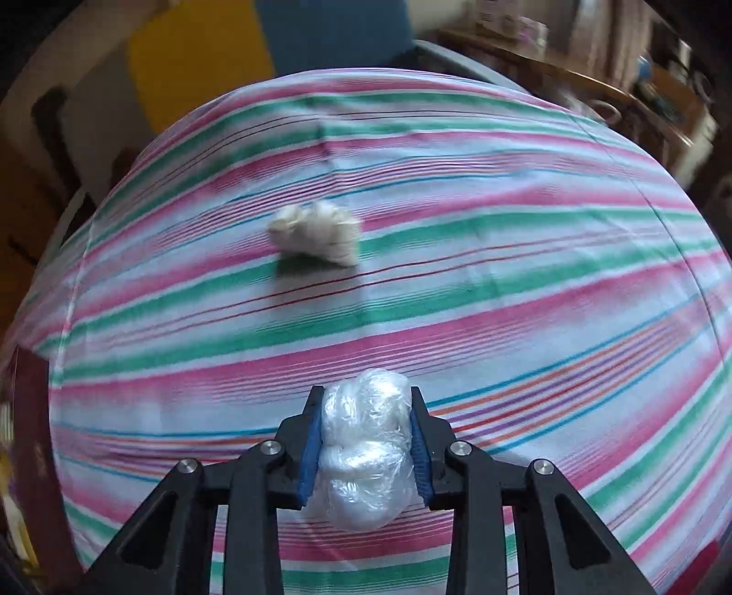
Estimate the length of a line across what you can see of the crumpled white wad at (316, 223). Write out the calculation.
True size: about 3.1 cm
Endpoints: (309, 256), (322, 200)
Size in the image = sqrt((322 - 309)^2 + (256 - 200)^2) = 57 px
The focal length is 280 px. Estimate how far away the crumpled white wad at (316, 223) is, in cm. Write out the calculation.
Depth = focal length * true size / size in the image = 280 * 3.1 / 57 = 15.2 cm
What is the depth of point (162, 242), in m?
0.197
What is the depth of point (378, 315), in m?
0.147
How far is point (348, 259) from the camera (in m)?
0.156
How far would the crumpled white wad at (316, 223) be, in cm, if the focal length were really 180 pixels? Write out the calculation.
Depth = focal length * true size / size in the image = 180 * 3.1 / 57 = 9.8 cm
